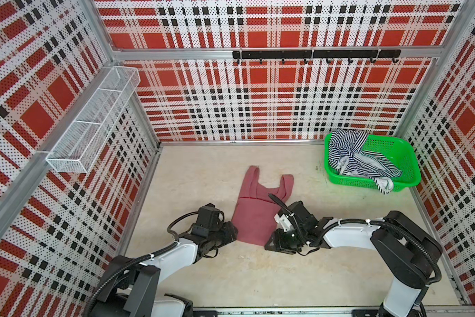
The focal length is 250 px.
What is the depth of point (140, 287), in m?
0.44
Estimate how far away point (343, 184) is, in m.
1.06
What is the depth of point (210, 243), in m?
0.71
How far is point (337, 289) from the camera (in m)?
0.82
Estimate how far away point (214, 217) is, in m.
0.74
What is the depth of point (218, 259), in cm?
87.9
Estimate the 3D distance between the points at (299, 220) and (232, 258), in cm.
31.0
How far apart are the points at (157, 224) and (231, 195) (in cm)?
30.4
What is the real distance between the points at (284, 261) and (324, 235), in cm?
27.9
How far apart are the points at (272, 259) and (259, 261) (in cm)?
4.5
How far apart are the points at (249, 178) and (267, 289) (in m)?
0.45
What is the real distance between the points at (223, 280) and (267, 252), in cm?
17.2
